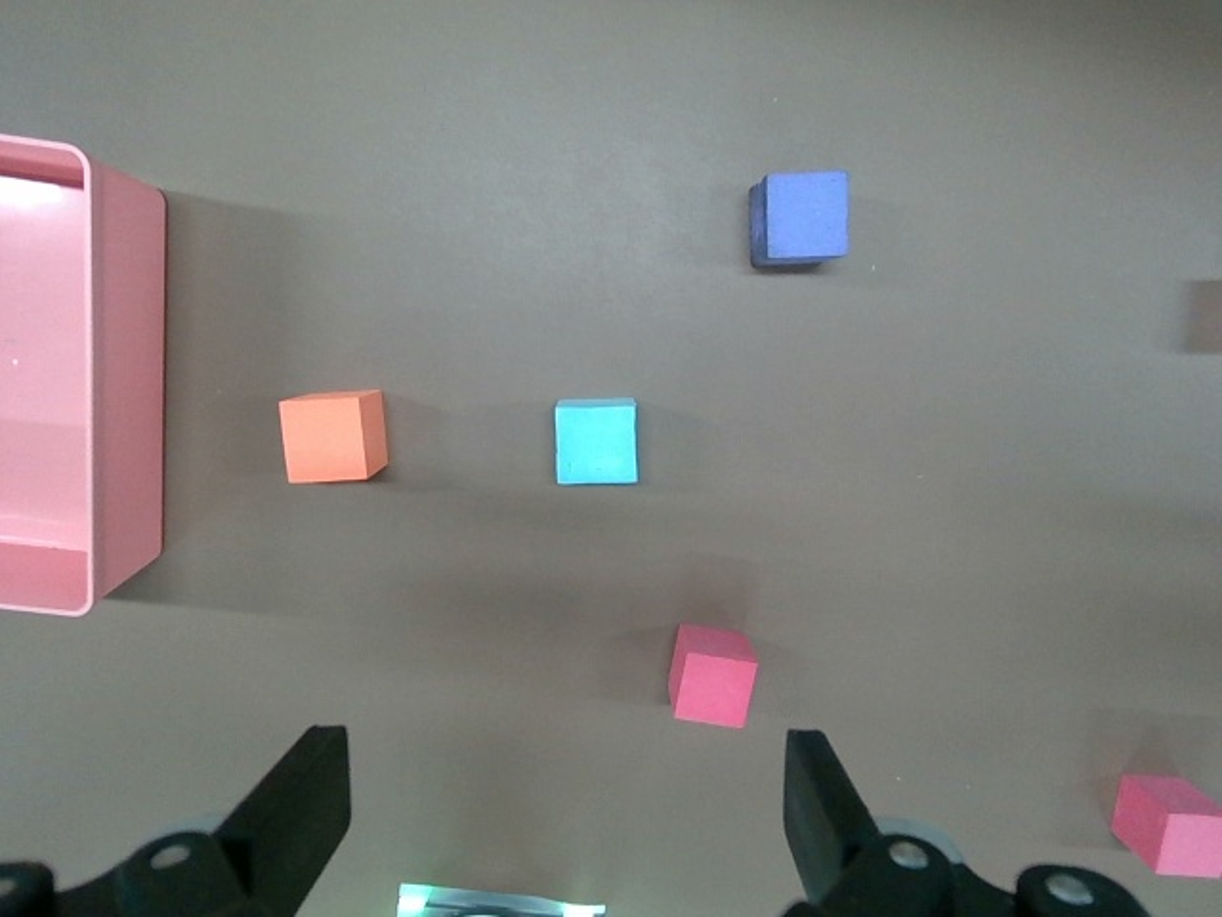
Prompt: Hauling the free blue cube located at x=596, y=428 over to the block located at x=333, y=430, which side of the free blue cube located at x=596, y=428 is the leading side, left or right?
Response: Left.

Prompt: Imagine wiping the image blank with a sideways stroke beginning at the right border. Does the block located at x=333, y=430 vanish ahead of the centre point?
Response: No.

